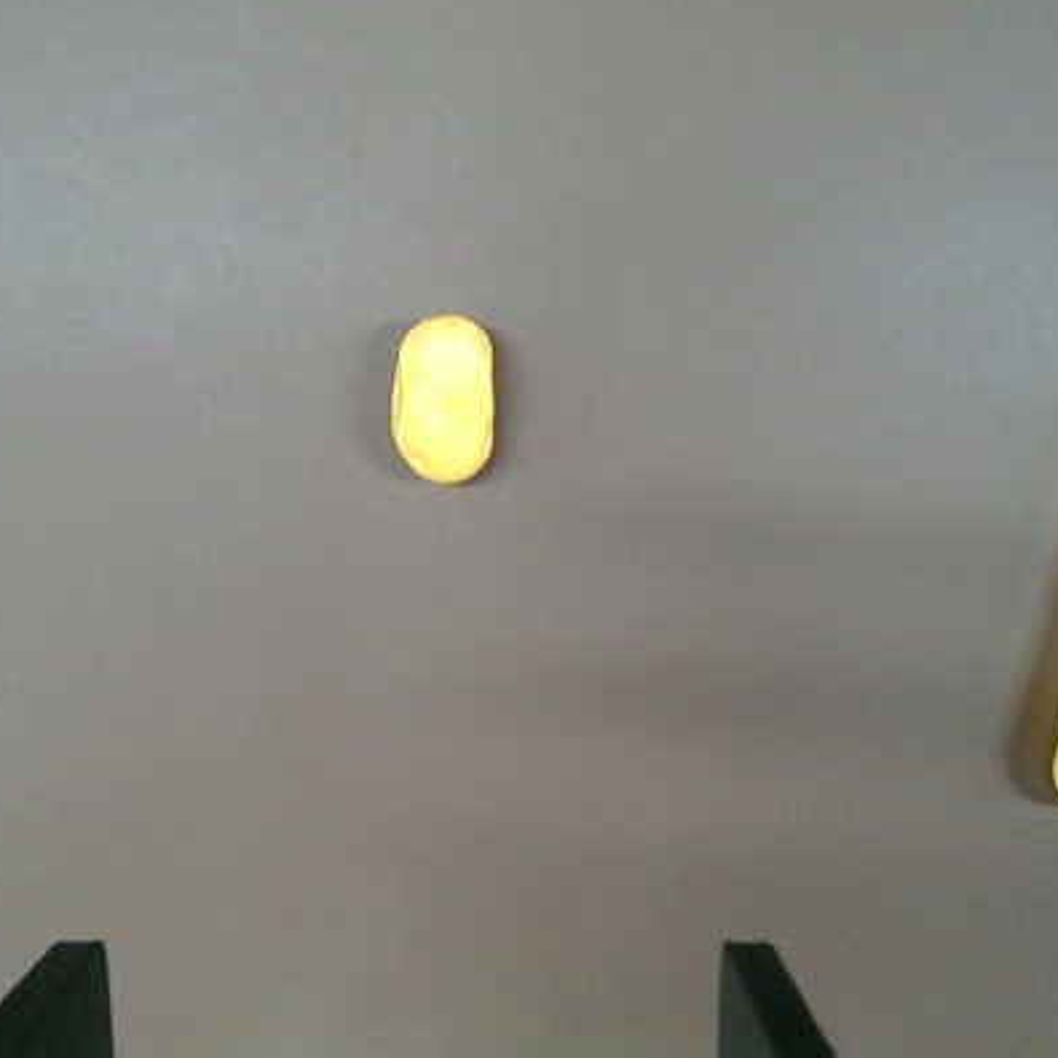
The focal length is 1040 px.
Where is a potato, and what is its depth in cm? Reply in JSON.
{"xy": [448, 397], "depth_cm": 56.2}
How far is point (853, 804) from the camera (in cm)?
67.1
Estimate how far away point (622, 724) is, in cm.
66.1
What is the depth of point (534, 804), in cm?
67.5
